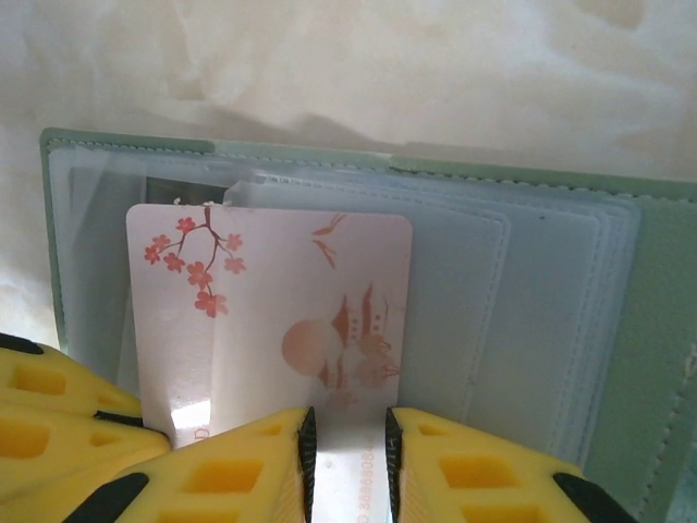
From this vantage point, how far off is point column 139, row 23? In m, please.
About 0.103 m.

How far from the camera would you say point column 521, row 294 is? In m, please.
About 0.082 m.

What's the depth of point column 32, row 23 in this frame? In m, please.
About 0.117 m.

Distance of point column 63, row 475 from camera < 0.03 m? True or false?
False.

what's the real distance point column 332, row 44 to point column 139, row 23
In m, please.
About 0.052 m.

